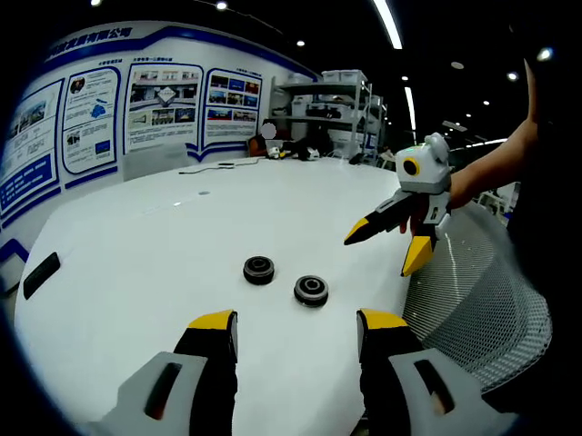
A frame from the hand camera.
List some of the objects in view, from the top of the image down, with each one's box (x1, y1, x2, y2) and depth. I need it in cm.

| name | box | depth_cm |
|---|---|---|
| white plastic bin | [322, 70, 340, 83] | 213.3 |
| white plastic bin | [339, 70, 367, 84] | 193.7 |
| white plastic bin | [286, 73, 313, 84] | 238.6 |
| metal storage shelf | [276, 82, 370, 97] | 213.6 |
| white plastic bin | [291, 95, 313, 116] | 252.1 |
| white plastic bin | [327, 104, 355, 121] | 226.4 |
| metal storage shelf | [271, 115, 356, 131] | 253.3 |
| white plastic bin | [367, 115, 381, 134] | 305.3 |
| white plastic bin | [328, 129, 364, 144] | 252.6 |
| white plastic bin | [333, 142, 361, 159] | 249.0 |
| black round wheel | [243, 256, 275, 285] | 24.8 |
| black round wheel | [294, 275, 328, 307] | 22.1 |

